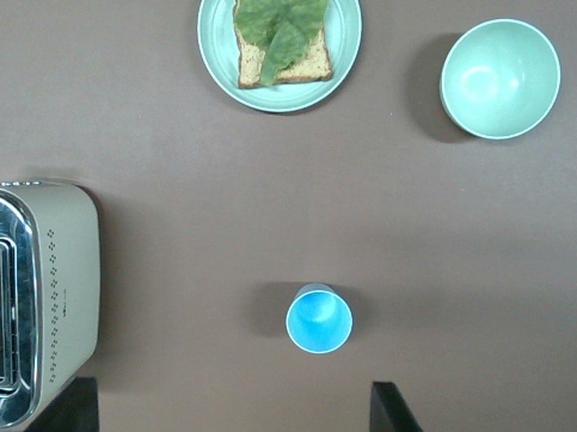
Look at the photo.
Q: Turn the image a quarter turn anticlockwise: which of the toaster or the leaf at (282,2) is then nearer the left-hand edge?
A: the leaf
Q: Suppose you stand behind the camera facing the same way. Which shoulder, left or right, is the toaster farther from?
A: right
Q: If the centre marker had to be moved to sit on the green bowl at (501,74), should the marker go right or left?
A: right
Q: If a push sent the leaf sliding away from the toaster, which direction would it head from the camera's viewpoint, left or right?
A: right
